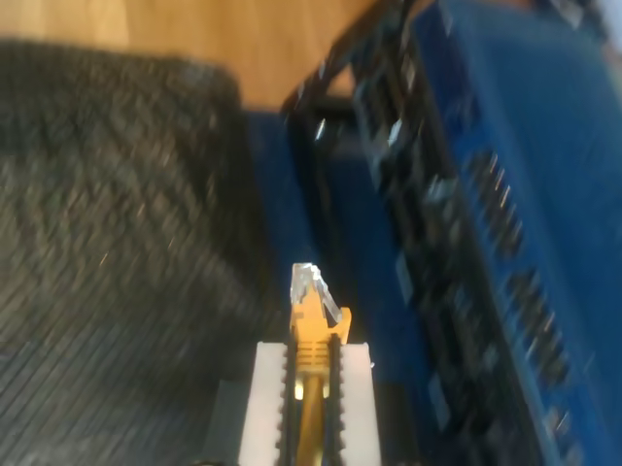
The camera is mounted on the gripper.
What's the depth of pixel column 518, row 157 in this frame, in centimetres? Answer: 44.5 cm
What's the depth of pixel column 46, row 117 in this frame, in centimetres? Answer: 47.9 cm
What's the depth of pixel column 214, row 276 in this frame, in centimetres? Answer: 52.6 cm
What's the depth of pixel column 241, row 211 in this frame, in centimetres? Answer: 56.1 cm
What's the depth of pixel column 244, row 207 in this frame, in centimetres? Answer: 56.4 cm
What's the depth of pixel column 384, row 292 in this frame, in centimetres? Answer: 59.6 cm
